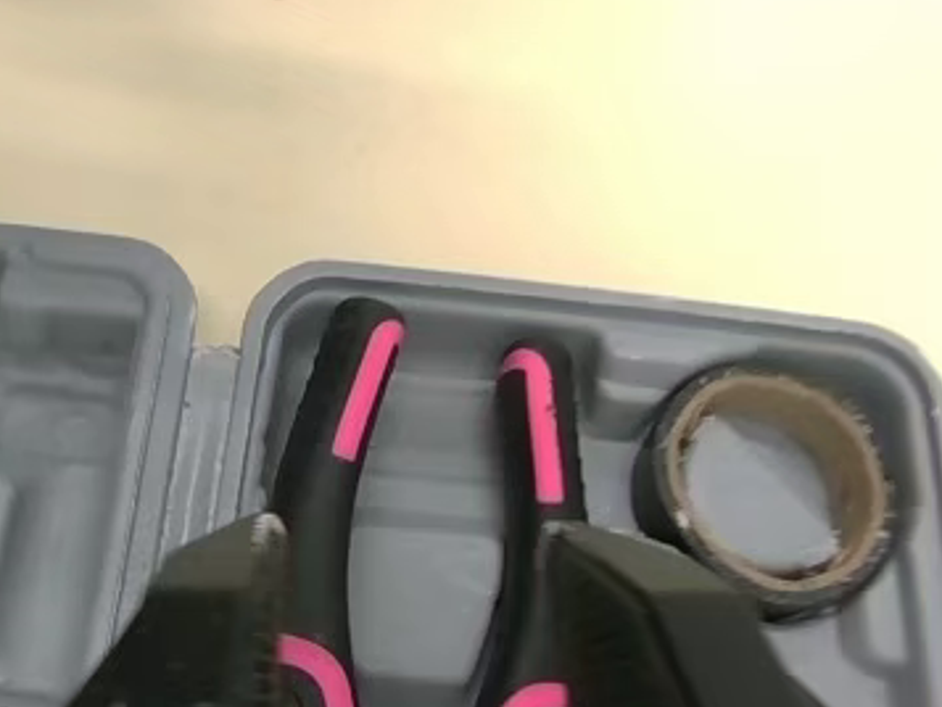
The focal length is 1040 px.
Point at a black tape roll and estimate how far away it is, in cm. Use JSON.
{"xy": [777, 399], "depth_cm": 17.5}
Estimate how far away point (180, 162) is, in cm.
20.9
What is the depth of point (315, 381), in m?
0.171
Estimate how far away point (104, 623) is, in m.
0.150
